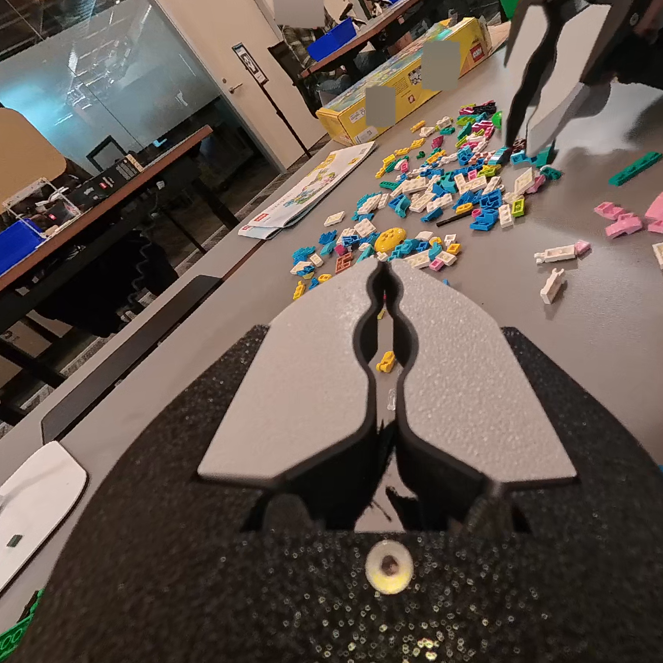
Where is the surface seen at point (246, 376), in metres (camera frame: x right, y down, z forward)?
(-0.016, 0.009, 0.086)

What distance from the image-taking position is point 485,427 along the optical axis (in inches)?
2.78

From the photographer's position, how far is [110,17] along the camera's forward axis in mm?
3289

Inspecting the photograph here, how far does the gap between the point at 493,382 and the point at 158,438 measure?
0.063 meters

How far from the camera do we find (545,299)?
196 millimetres

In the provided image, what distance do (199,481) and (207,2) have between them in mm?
4826

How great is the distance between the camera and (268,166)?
4.307m

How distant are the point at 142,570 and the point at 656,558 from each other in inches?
2.72

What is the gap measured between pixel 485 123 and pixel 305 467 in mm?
435

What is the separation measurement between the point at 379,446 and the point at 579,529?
15.4cm

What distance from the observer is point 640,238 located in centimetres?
18.6

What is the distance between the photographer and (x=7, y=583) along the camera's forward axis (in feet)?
1.088

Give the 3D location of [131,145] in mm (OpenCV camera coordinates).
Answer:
(-1670, -1622, 3539)

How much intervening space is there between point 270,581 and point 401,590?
0.016 metres

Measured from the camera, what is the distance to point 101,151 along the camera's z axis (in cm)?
248.7

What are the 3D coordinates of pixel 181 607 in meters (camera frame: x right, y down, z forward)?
(-0.016, 0.031, 0.052)

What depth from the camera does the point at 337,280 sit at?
0.370 ft

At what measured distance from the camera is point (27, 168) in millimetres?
1434
